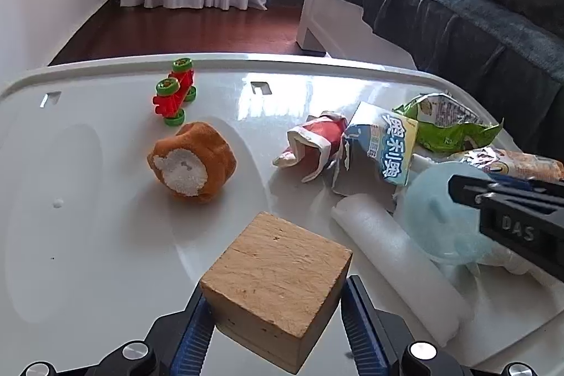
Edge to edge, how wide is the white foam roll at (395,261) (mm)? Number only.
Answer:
29
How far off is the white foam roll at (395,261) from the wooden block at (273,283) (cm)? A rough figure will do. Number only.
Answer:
13
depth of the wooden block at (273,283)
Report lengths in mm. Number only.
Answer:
97
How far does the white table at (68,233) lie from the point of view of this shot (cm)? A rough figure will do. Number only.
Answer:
19
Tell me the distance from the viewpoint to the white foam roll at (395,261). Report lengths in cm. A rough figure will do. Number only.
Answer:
20
